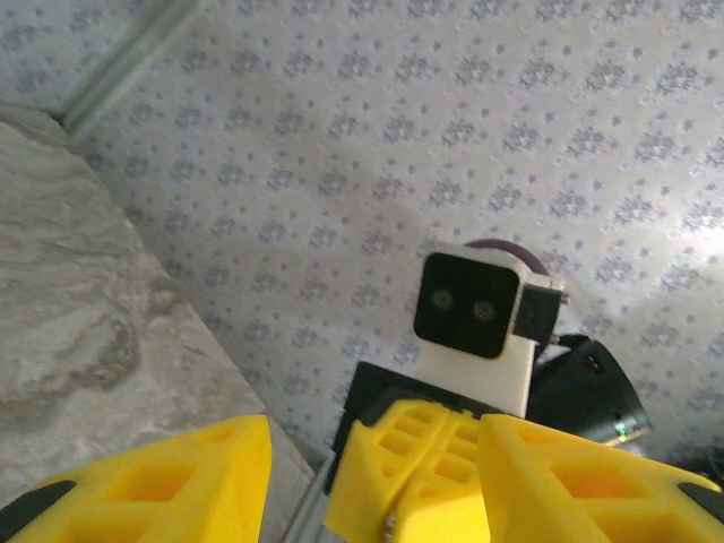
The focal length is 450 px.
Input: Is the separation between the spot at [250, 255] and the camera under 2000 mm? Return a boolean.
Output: true
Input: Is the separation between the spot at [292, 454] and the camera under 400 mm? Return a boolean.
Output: false
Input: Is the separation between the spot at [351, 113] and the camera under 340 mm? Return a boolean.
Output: false
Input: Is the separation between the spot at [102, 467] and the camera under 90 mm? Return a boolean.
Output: true
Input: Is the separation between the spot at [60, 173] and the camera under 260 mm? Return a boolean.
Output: false
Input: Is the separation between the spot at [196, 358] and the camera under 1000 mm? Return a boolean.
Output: true
